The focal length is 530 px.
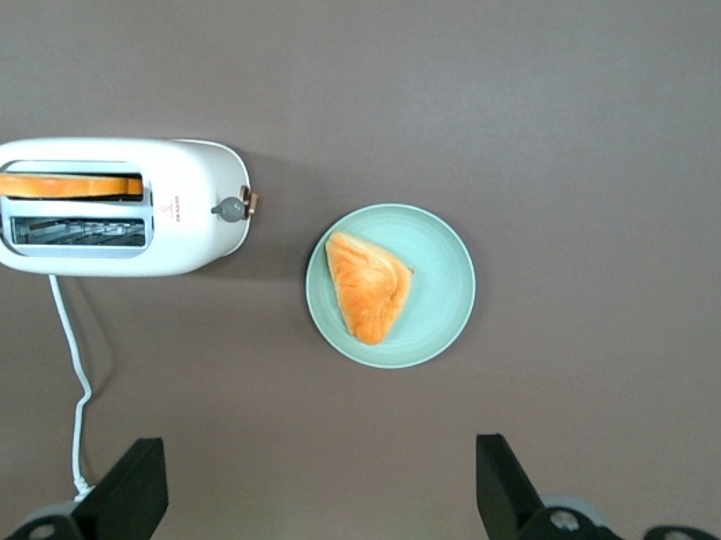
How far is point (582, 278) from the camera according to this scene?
0.642 meters

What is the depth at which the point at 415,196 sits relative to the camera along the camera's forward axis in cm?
63.1

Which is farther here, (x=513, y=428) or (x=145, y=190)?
(x=513, y=428)

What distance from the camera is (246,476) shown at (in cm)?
70.7

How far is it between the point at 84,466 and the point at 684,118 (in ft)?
2.879

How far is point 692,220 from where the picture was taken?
2.050 feet

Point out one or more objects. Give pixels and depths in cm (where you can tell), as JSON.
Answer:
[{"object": "button", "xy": [231, 208], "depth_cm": 50.3}, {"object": "toaster", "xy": [188, 242], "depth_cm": 49.3}, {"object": "white cord", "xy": [85, 383]}, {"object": "pale green plate", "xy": [442, 249], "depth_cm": 63.0}]

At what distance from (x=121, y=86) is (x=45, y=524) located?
0.630 m

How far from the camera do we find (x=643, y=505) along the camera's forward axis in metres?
0.694

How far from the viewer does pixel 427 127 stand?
2.019 ft

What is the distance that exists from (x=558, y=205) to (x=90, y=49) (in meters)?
0.589

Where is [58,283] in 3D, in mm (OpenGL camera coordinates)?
(-384, -17, -665)

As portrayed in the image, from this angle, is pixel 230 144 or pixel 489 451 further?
pixel 230 144

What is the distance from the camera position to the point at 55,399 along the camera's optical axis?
69.7cm

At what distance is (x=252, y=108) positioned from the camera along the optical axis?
619 millimetres

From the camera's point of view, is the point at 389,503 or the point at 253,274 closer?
the point at 253,274

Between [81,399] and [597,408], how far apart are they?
667 millimetres

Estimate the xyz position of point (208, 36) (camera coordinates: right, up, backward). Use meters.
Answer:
(-0.178, 0.275, -0.606)
